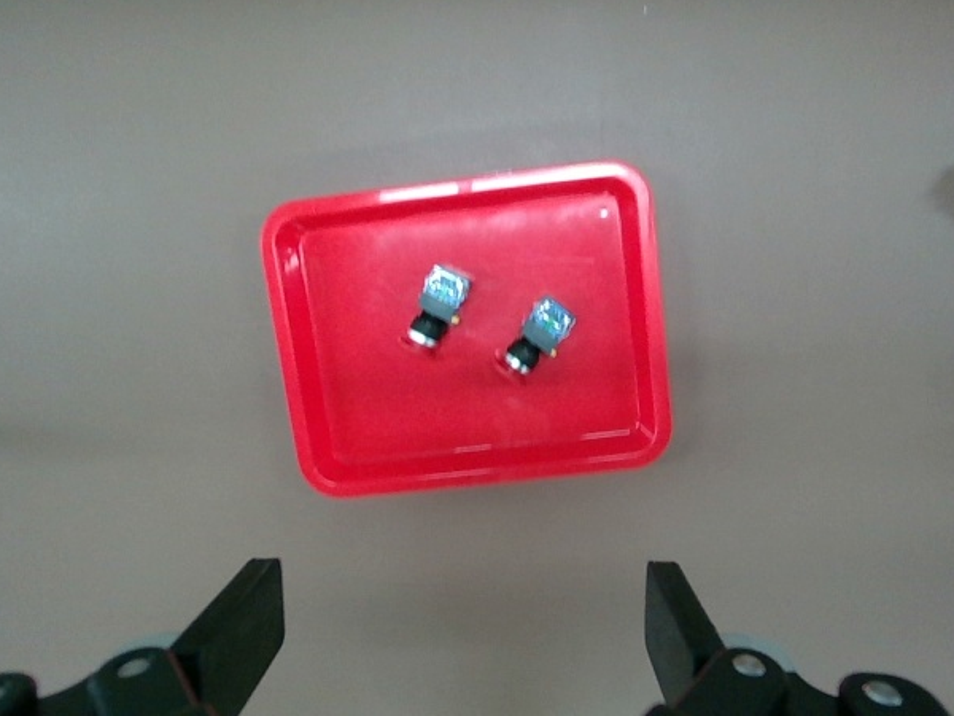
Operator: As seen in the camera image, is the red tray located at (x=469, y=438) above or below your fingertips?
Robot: The red tray located at (x=469, y=438) appears above the fingertips in the camera image.
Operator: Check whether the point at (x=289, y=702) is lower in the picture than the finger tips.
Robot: Yes.
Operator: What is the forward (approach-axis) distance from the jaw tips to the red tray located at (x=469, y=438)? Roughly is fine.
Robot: 16 inches or so.
